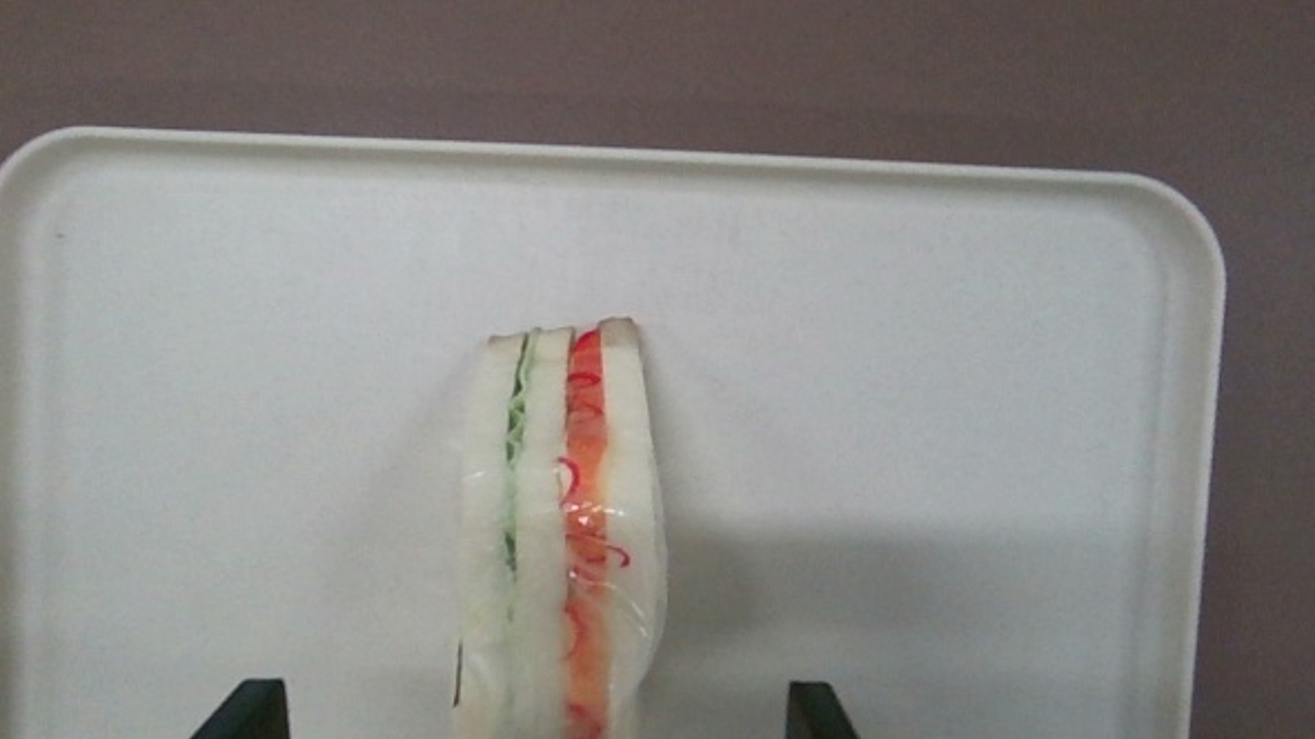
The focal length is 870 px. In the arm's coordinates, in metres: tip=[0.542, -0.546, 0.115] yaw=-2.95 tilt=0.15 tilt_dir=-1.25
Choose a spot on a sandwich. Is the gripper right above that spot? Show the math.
Sandwich: at (561, 608)
Spot straight below the gripper: (551, 671)
Error right in the picture ≈ 0.002 m
Error up in the picture ≈ 0.011 m
Picture right, in the arm's axes = (cos(yaw), sin(yaw)) = (cos(-2.95), sin(-2.95)) = (-0.982, -0.190)
Picture up, in the arm's axes = (-sin(yaw), cos(yaw)) = (0.190, -0.982)
Move = error right * picture right + error up * picture up = 0.002 * (-0.982, -0.190) + 0.011 * (0.190, -0.982) = (0.000, -0.011) m
Target = tip + move = (0.542, -0.546) + (0.000, -0.011) = (0.542, -0.557) m
Distance to move = sqrt(0.000^2 + (-0.011)^2) = 0.011 m
Lined up (within 0.02 m)? 0.011 < 0.02, so yes
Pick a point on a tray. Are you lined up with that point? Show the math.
Tray: at (225, 432)
Spot straight below the gripper: (551, 671)
Error right in the picture ≈ -0.109 m
Error up in the picture ≈ 0.048 m
Picture right, in the arm's axes = (cos(yaw), sin(yaw)) = (cos(-2.95), sin(-2.95)) = (-0.982, -0.190)
Picture up, in the arm's axes = (-sin(yaw), cos(yaw)) = (0.190, -0.982)
Move = error right * picture right + error up * picture up = -0.109 * (-0.982, -0.190) + 0.048 * (0.190, -0.982) = (0.116, -0.026) m
Target = tip + move = (0.542, -0.546) + (0.116, -0.026) = (0.658, -0.572) m
Distance to move = sqrt(0.116^2 + (-0.026)^2) = 0.119 m
Lined up (within 0.02 m)? 0.119 >= 0.02, so no
